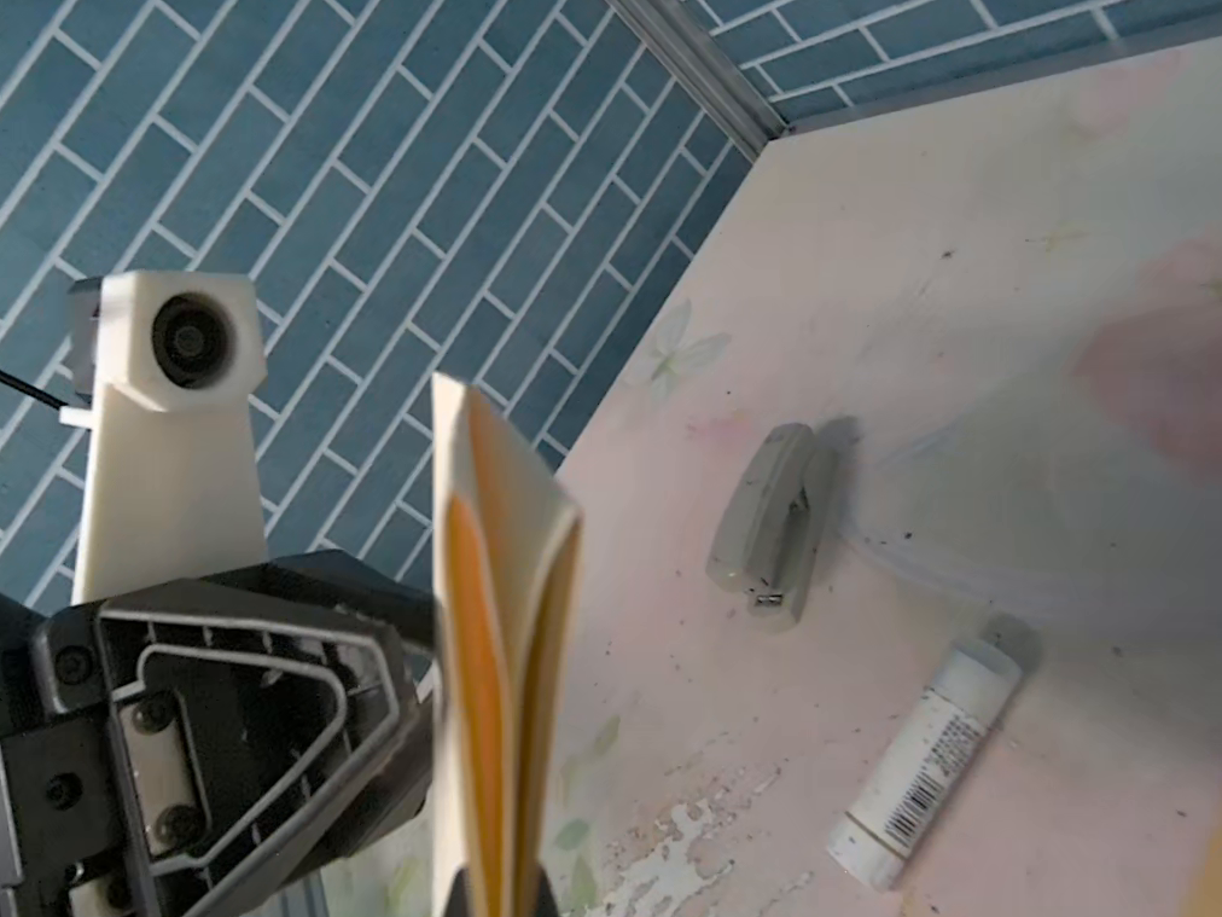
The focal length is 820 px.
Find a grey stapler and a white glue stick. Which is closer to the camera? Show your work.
Grey stapler: at (780, 506), depth ~ 42.9 cm
White glue stick: at (877, 834), depth ~ 31.0 cm
Comparison: 31.0 < 42.9
Closer to the camera: white glue stick
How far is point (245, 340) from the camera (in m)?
0.213
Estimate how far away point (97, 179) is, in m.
0.620
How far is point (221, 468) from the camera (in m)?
0.209
